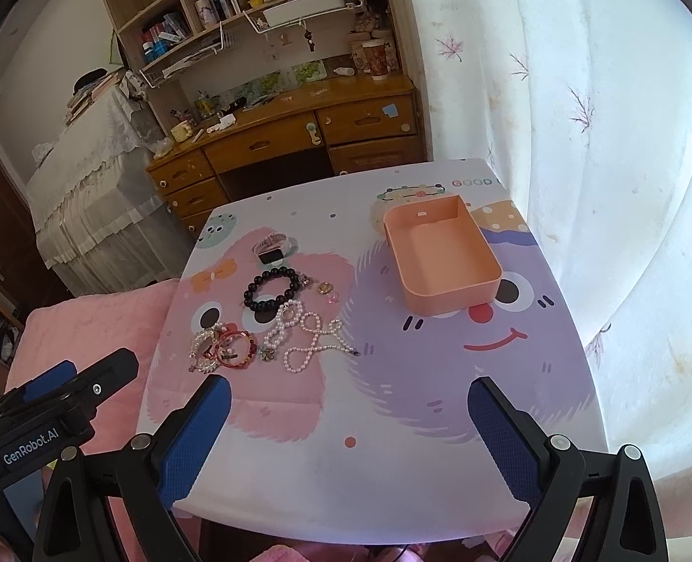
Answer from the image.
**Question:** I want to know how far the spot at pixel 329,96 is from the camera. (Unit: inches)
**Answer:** Maybe 40.1 inches.

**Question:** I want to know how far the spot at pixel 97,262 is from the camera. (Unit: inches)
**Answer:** Maybe 54.9 inches.

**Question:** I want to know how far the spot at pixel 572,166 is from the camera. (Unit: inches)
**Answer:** Maybe 10.0 inches.

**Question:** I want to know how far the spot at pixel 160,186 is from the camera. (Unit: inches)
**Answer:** Maybe 47.6 inches.

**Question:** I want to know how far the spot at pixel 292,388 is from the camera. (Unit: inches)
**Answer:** Maybe 14.7 inches.

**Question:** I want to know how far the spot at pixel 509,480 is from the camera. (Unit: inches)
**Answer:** Maybe 2.6 inches.

